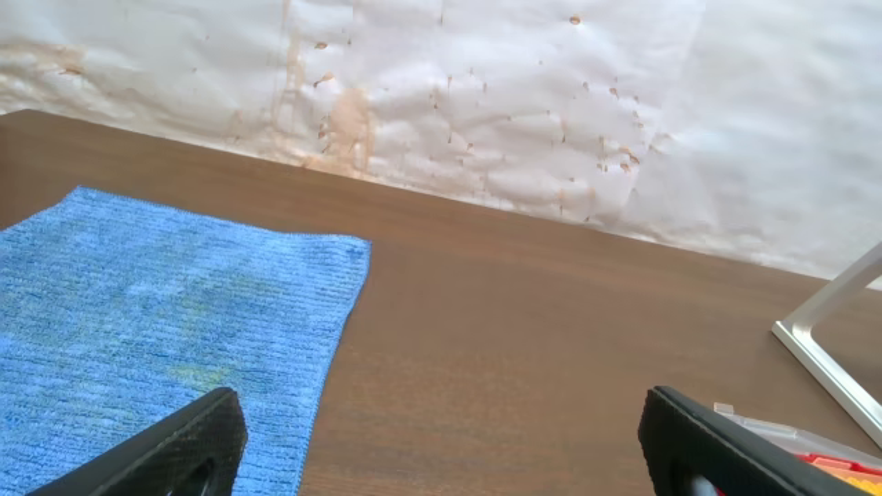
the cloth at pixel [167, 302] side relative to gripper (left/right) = left
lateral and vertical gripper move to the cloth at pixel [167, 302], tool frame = 21.4 cm left; 11.1 cm down
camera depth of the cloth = 33.5 cm
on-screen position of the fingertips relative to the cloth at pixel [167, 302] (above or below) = below
